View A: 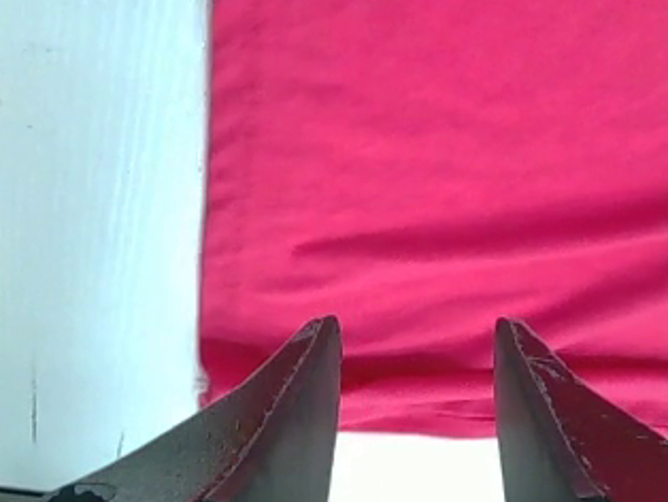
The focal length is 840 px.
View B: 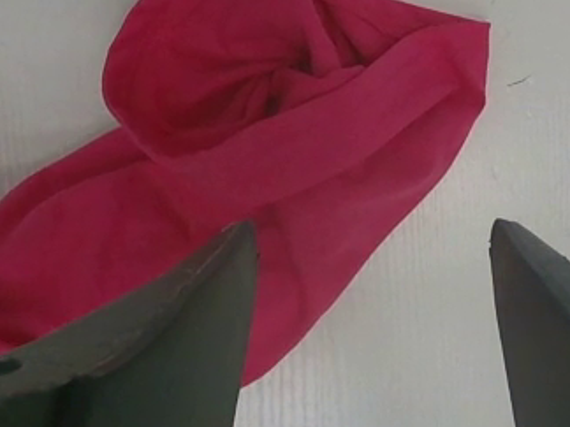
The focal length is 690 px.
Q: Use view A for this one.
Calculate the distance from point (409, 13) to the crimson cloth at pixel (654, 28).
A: I'd say 8cm.
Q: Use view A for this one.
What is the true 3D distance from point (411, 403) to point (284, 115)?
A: Around 16cm.
